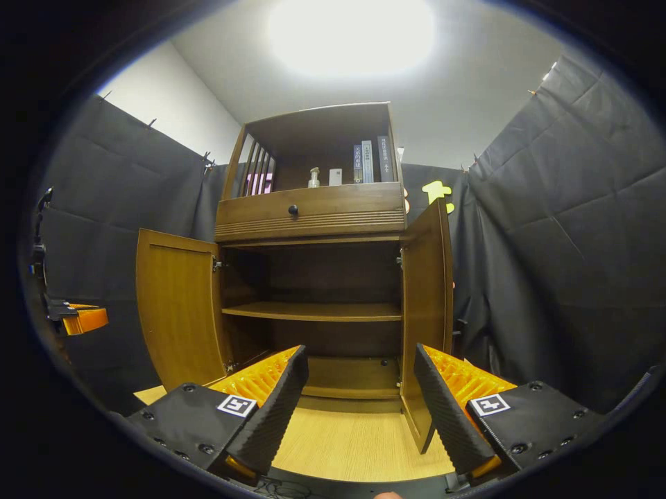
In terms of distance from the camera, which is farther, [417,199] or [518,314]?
[417,199]

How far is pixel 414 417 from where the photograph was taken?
0.345m

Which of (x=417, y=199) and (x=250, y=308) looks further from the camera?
(x=417, y=199)

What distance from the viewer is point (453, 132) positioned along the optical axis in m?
1.486

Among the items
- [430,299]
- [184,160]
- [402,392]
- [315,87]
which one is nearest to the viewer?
[430,299]

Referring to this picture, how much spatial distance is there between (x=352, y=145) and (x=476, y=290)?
3.755ft

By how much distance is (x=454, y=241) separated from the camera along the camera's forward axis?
4.095ft

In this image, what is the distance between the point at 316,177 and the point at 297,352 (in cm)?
85.6

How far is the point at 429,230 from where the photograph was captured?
1.015 ft

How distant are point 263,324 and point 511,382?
1227 mm

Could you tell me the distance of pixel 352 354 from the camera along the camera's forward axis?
87.8 centimetres

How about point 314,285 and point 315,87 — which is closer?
point 314,285

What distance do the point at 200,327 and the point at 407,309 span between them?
1.837 ft

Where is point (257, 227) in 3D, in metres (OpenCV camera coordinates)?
(-0.215, -0.070, 0.603)

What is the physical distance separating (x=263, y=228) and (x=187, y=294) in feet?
0.974

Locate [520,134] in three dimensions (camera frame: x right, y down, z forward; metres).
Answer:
(0.882, -0.660, 0.657)

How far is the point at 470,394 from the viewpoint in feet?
0.218

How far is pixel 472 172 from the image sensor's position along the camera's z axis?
1251 mm

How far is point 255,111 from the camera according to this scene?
5.627ft

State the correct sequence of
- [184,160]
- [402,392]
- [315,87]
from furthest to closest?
1. [315,87]
2. [184,160]
3. [402,392]

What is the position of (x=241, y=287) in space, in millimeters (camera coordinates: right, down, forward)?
(-328, 149, 743)

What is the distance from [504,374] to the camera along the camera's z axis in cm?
70.7

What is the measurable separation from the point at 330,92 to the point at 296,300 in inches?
72.62
